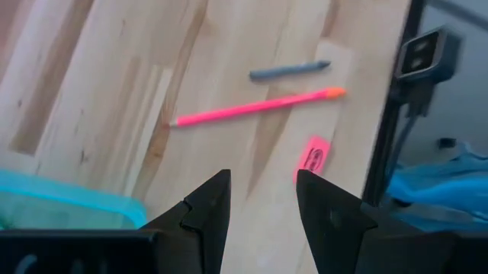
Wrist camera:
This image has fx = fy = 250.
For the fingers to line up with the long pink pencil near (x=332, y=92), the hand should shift 8.2 centimeters to the right.
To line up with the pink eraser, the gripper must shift right.
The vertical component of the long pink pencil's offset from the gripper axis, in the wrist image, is 1.3 centimeters up.
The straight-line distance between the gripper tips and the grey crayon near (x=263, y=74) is 16.5 centimeters.
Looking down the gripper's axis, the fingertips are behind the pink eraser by 13.7 centimeters.
